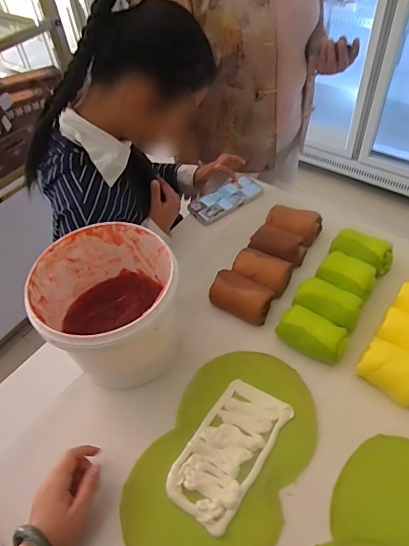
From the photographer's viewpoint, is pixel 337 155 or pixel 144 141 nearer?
pixel 144 141

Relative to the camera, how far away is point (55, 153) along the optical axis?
695 mm

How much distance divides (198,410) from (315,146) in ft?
6.69

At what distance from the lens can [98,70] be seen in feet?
2.13

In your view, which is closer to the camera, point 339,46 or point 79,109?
point 79,109

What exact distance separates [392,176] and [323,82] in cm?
63.3

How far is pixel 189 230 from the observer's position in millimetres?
888

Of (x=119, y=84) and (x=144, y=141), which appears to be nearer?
(x=119, y=84)

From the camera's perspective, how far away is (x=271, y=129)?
1.04 metres

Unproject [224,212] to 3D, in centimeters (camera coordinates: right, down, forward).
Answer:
(4.5, -13.4, 90.7)

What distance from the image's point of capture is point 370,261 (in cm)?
73.0

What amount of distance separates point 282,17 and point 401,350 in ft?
2.69

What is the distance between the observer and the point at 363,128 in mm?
2125

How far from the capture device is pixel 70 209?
0.68 meters

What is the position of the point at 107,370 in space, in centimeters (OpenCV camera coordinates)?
(-15.9, 16.0, 67.5)

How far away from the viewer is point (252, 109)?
1011mm

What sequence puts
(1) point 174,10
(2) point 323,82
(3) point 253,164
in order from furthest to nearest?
(2) point 323,82 → (3) point 253,164 → (1) point 174,10

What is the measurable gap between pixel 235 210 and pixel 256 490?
56.2 centimetres

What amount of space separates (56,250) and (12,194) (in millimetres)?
1064

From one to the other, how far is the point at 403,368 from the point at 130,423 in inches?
16.87

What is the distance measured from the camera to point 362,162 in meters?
2.26

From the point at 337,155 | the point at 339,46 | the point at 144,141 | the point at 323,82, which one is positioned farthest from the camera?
the point at 337,155

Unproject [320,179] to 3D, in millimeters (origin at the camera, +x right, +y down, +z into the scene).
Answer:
(696, -560, 2463)
